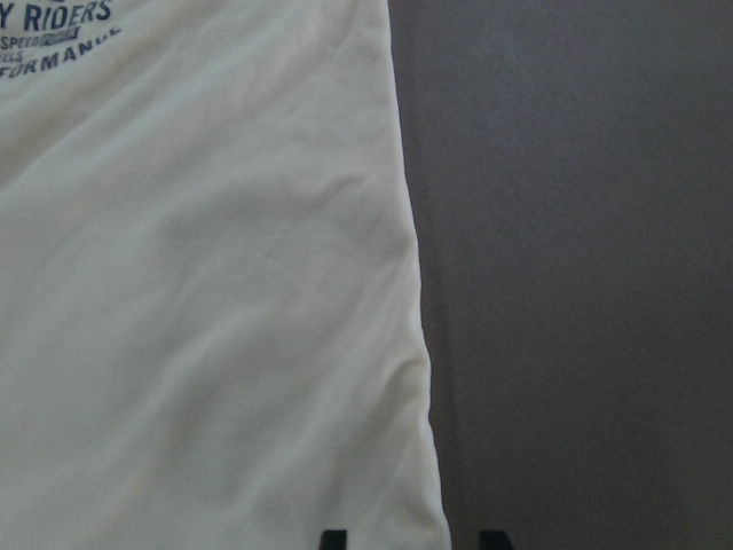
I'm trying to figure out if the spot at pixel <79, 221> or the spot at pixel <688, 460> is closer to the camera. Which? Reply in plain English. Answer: Looks like the spot at pixel <688, 460>.
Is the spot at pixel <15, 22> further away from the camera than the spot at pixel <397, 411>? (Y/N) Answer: Y
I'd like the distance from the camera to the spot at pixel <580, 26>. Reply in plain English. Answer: 21.3 cm.
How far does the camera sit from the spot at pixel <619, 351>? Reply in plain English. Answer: 17.3 cm or so.
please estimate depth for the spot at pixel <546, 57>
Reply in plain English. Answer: 20.9 cm, roughly.
